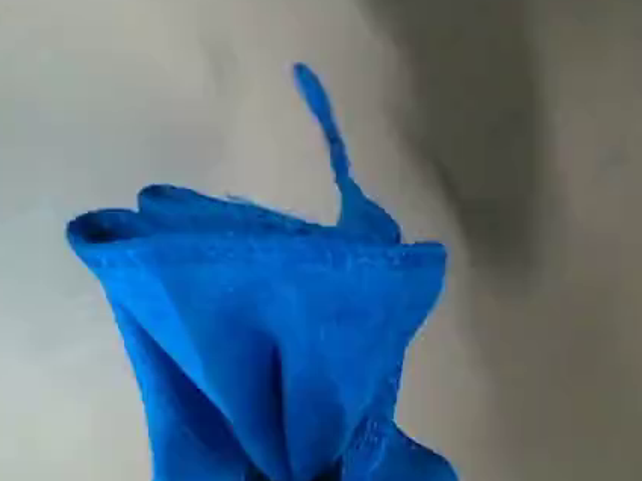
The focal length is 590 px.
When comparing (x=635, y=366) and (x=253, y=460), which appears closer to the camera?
(x=253, y=460)

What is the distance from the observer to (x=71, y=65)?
0.860 ft

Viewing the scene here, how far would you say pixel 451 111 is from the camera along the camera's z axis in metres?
0.273

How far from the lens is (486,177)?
284 mm

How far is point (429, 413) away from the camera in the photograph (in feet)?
1.105

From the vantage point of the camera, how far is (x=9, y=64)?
0.261 m

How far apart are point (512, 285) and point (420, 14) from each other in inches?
5.63

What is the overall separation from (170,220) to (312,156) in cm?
15.5

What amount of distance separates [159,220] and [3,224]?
7.69 inches

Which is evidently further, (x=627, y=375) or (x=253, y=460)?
(x=627, y=375)

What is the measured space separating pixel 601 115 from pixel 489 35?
2.64 inches

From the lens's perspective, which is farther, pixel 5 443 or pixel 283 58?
pixel 5 443

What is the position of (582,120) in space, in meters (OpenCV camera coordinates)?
(0.123, -0.057, 0.276)

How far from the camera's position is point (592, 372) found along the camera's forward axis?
13.04 inches

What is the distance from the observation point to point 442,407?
33.5 cm

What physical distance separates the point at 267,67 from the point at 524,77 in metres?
0.117

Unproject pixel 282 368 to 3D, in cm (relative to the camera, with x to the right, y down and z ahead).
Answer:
(-0.9, 2.9, 13.1)

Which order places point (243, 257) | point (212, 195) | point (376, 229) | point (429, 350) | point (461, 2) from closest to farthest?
point (243, 257), point (376, 229), point (461, 2), point (212, 195), point (429, 350)

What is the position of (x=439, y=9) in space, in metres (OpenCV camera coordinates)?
(0.052, -0.100, 0.258)

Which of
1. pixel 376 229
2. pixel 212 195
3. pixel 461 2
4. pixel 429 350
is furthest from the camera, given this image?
pixel 429 350

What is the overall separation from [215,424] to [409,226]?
0.178m

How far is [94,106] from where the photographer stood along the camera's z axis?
0.268 metres

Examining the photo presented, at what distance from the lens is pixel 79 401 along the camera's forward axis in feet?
1.068
